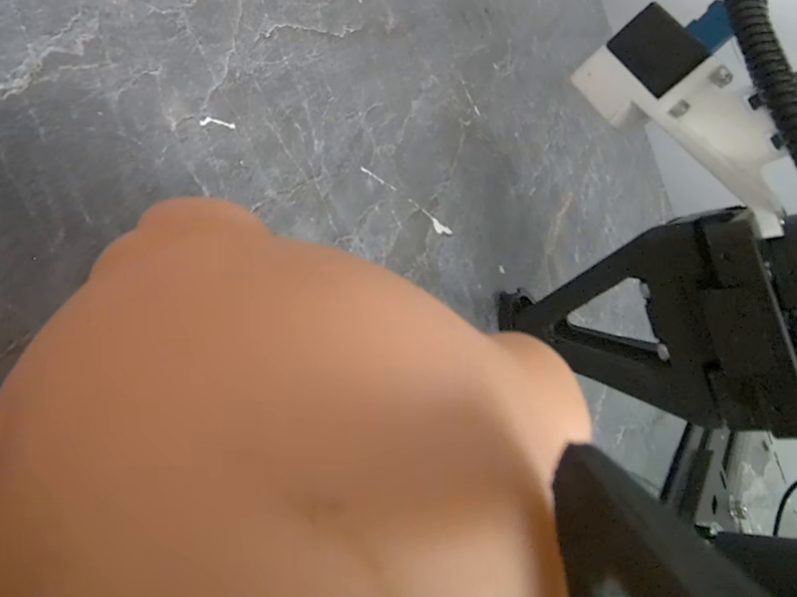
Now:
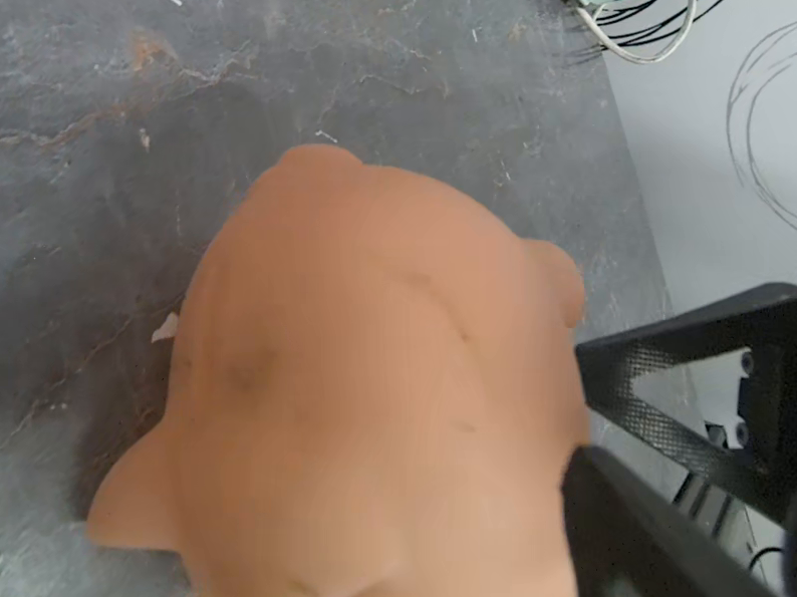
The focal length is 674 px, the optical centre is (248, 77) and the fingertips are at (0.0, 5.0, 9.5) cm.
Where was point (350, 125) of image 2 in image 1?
[255, 98]
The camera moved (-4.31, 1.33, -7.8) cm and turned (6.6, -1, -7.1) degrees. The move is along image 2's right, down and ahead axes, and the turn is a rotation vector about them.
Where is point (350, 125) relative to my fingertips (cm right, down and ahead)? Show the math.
Match in image 1: (255, 98)
Lens distortion: small
Without the rotation = (255, 98) rotated by (-6.6, 1, 7.1) degrees = (259, 178)
Parallax in x = 259 − 350 = -91 px
Pixels from centre = 259 − 248 = 11 px
Depth = (focal length × move right − pixels from centre × move ahead) ÷ parallax = (674 × (-4.31) − 11 × (-7.8)) ÷ (-91) = (-2904.94 − (-85.8)) ÷ (-91) = -2819.14 ÷ (-91) = 31.0 cm
Right of the camera = (x − centre x) × depth ÷ focal length = (350 − 248) × 31.0 ÷ 674 = 4.7 cm
Down from the camera = (y − centre y) × depth ÷ focal length = (125 − 77) × 31.0 ÷ 674 = 2.2 cm
Offset = (right, down, depth) − fingertips = (4.7, 2.2, 31.0) − (0.0, 5.0, 9.5) = (4.7, -2.8, 21.5) cm
Between the fingers? no
